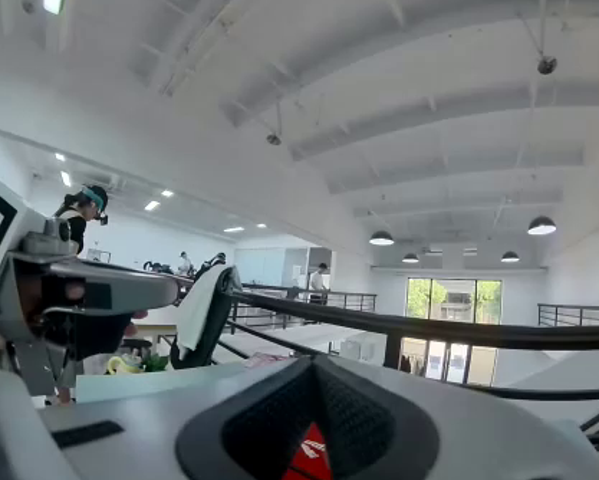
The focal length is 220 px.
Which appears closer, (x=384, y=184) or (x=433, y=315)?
(x=384, y=184)

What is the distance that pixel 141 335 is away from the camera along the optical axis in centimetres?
105.6

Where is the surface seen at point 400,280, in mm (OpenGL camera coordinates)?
(3639, -1471, -7294)

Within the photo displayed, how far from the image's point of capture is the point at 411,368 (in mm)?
6961

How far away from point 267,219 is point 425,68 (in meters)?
3.602

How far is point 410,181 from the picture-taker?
434.6cm

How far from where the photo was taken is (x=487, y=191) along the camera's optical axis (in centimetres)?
399.3

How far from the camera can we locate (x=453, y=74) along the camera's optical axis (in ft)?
6.618

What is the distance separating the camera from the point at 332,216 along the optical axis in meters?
5.843

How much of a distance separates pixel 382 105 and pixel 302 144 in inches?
69.41

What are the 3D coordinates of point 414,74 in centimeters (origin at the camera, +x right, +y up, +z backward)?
(144.5, 217.2, -221.5)

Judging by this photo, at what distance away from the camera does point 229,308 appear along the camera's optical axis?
1.039 metres

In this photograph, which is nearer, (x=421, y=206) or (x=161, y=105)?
(x=161, y=105)

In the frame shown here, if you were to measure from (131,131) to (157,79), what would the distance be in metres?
0.778

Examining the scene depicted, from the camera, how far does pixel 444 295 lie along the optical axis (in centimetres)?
644.9

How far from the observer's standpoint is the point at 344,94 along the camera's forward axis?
9.264 feet

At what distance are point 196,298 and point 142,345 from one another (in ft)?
1.586

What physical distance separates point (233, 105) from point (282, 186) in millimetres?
1824

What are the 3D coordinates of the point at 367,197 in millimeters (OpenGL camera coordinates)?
(1835, 1173, -5719)

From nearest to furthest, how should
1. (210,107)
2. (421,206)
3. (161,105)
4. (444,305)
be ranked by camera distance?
(161,105)
(210,107)
(421,206)
(444,305)

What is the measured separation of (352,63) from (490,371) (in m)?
9.233

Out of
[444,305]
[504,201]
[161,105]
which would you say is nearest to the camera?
[161,105]

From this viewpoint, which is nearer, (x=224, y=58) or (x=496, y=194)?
(x=224, y=58)
